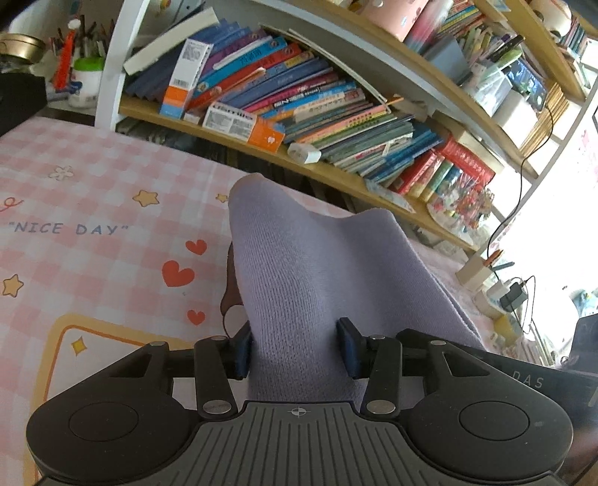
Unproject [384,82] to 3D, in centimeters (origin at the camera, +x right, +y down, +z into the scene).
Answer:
(20.4, -42.3, 55.7)

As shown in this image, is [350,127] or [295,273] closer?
[295,273]

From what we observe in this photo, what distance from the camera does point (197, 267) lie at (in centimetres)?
27.5

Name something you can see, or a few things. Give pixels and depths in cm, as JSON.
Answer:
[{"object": "pen holder", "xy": [482, 269], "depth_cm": 52.8}, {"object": "pink checked table cover", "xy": [93, 262], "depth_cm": 21.5}, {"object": "lavender knit garment", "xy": [318, 273], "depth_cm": 15.2}, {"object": "wooden bookshelf", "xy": [324, 173], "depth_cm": 51.1}]

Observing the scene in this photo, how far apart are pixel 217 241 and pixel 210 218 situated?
4.1cm

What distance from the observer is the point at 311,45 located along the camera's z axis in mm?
362

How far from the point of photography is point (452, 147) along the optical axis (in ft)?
1.810

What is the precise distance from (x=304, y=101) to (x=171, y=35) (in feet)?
0.885

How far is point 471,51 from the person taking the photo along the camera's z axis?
0.340 metres

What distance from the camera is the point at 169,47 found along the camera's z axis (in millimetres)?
298

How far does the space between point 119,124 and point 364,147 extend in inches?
19.35

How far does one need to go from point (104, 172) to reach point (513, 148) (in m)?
0.770

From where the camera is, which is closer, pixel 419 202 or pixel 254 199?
pixel 254 199

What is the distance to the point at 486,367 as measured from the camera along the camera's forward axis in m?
0.070

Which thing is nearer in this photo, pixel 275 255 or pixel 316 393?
pixel 316 393

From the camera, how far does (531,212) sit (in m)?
0.560

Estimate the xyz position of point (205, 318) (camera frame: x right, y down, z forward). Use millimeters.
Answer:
(-86, 55, 240)

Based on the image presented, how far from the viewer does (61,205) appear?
0.231 meters
